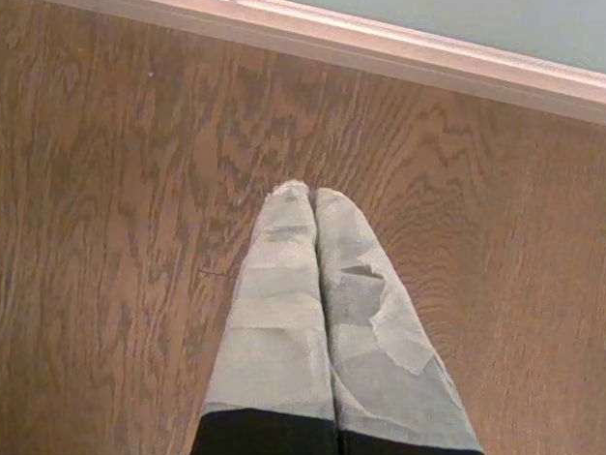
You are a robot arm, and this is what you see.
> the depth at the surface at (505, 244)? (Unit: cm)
About 66.8 cm.
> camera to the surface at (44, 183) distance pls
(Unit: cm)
About 59.2 cm.
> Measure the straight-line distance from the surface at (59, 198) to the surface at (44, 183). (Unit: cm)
About 2.1 cm.
